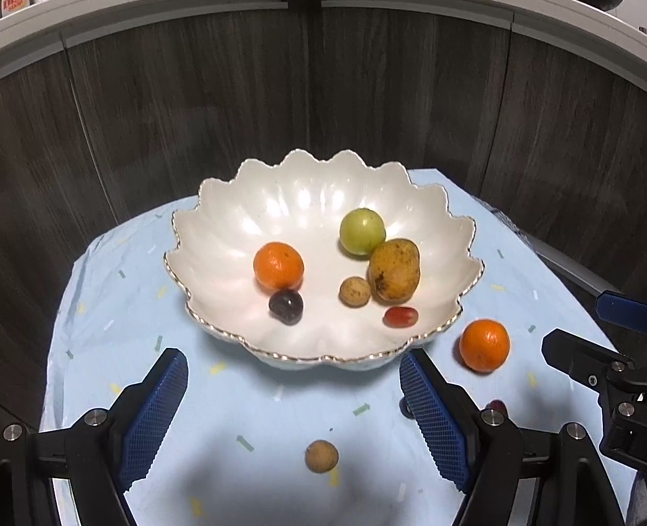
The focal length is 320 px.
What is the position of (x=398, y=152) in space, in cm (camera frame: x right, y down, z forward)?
(14.0, -20.1, 55.8)

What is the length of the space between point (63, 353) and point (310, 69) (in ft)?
2.074

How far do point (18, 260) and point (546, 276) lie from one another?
27.20 inches

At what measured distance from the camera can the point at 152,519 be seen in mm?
144

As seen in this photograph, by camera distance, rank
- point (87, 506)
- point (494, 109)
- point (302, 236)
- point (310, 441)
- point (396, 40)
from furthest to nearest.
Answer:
1. point (396, 40)
2. point (494, 109)
3. point (302, 236)
4. point (310, 441)
5. point (87, 506)

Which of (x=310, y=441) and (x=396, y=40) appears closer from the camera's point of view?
(x=310, y=441)

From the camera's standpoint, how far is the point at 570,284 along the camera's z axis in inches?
17.37

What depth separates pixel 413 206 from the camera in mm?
350

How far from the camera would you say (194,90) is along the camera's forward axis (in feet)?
1.369

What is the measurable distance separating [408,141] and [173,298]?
458 millimetres

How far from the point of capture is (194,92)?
1.374ft

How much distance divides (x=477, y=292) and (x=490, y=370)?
0.098m

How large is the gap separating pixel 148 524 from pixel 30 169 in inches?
16.35

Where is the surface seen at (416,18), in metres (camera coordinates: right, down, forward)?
(0.155, -0.378, 0.382)

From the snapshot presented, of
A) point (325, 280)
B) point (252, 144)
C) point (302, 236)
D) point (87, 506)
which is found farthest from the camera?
point (252, 144)

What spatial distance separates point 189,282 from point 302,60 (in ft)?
1.720

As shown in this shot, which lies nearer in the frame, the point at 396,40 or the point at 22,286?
the point at 22,286

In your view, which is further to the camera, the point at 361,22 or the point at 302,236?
the point at 361,22

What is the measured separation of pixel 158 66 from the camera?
35.0 centimetres

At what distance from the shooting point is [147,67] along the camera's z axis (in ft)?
1.110

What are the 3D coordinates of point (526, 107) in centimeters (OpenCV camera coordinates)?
(29.9, -22.2, 36.0)

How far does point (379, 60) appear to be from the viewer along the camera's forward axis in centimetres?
46.8

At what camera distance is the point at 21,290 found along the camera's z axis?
315 millimetres
